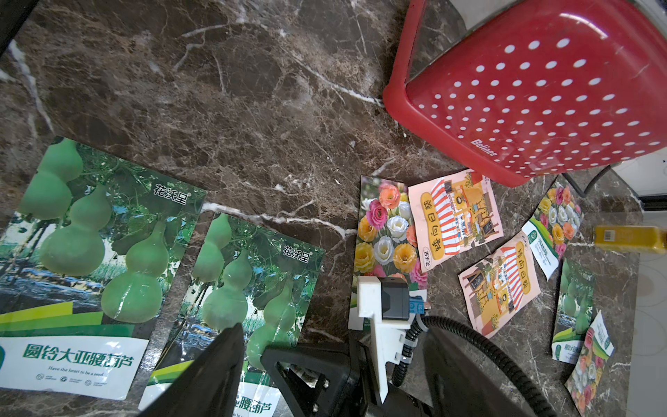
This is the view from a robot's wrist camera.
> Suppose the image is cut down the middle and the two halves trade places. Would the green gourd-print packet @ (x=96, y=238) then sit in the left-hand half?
no
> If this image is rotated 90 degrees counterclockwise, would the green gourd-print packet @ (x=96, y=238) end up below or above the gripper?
below
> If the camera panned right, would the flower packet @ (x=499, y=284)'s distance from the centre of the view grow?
no
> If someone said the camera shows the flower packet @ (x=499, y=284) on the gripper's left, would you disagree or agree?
disagree
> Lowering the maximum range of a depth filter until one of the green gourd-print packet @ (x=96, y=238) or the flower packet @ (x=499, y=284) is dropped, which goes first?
the flower packet
